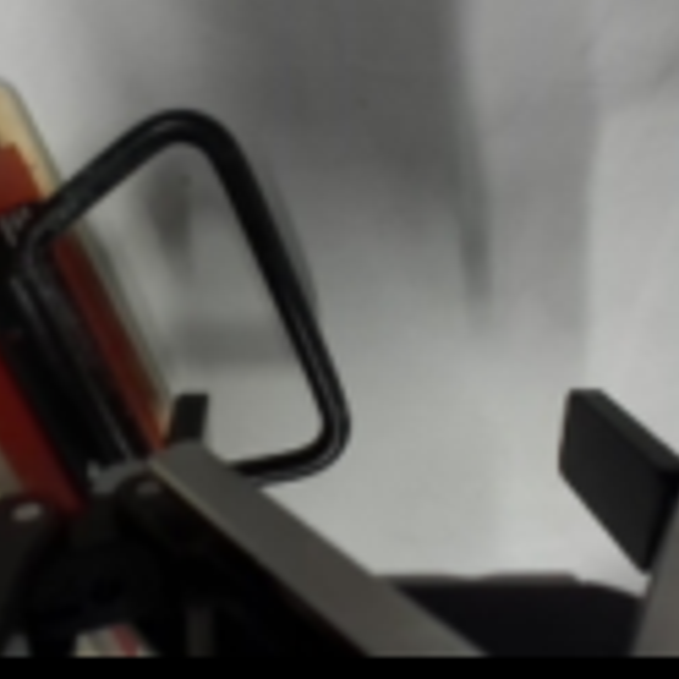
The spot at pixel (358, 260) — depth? Approx. 21.0 cm
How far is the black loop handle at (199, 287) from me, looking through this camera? Approx. 20.8 cm
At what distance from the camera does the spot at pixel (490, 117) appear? Approx. 19.7 cm
